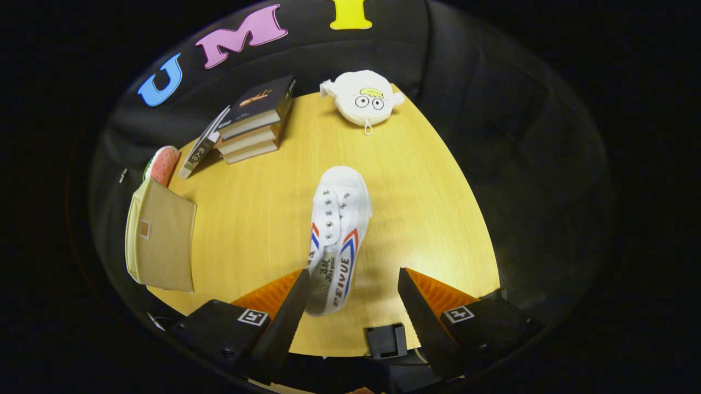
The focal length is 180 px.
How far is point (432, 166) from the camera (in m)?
0.330
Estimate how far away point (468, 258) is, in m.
0.243
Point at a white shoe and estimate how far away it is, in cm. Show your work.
Pixel: (342, 208)
Opposite edges: (311, 239), (361, 243)
Span in pixels = √((361 − 311)² + (243 − 239)²) = 50 px
Physical span ≈ 6.9 cm
Depth = focal length × physical span ÷ span in pixels = 180 × 6.9 ÷ 50 = 24.8 cm
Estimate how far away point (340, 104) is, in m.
0.337
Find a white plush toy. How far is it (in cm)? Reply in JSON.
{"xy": [361, 89], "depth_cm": 31.4}
